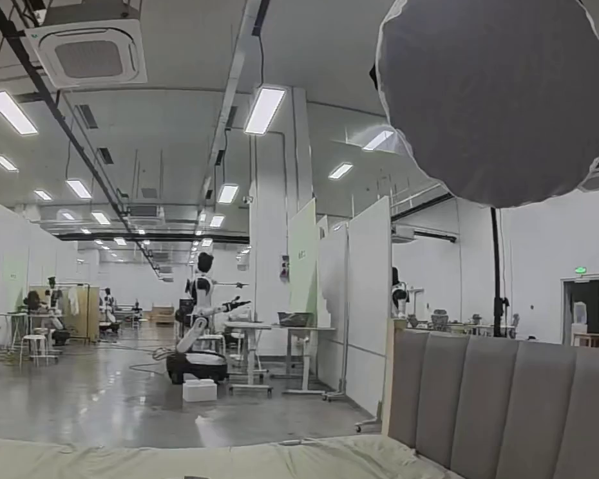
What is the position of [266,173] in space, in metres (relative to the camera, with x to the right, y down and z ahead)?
(-0.547, -1.173, 6.512)

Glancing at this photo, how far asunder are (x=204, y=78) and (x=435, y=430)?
608.6 centimetres

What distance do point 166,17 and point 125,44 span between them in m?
1.800

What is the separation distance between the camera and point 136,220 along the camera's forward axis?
23.394 ft

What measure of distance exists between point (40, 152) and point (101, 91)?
1.819 m

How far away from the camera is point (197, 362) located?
3662mm

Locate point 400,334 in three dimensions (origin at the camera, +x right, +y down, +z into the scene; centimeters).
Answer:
(33.2, 28.2, 113.0)

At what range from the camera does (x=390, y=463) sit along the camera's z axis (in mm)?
853

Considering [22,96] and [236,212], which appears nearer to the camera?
[22,96]

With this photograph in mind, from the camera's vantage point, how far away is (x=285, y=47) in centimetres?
516.0

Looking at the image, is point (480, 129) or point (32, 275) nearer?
point (480, 129)

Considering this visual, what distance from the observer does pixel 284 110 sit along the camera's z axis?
22.162 ft

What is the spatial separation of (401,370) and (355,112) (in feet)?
22.373

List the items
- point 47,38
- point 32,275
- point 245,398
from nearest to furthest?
point 47,38, point 245,398, point 32,275

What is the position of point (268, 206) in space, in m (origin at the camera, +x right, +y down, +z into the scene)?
(-0.521, -0.574, 6.379)

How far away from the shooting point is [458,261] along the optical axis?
820.0 centimetres

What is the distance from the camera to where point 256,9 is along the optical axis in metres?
3.800

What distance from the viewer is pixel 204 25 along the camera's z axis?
4.490 meters

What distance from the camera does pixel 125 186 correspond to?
7.448 meters

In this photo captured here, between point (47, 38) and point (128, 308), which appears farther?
point (128, 308)

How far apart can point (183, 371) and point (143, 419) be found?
1209mm

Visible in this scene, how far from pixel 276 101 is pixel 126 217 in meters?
4.341

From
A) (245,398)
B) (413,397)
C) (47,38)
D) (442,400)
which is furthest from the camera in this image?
(245,398)
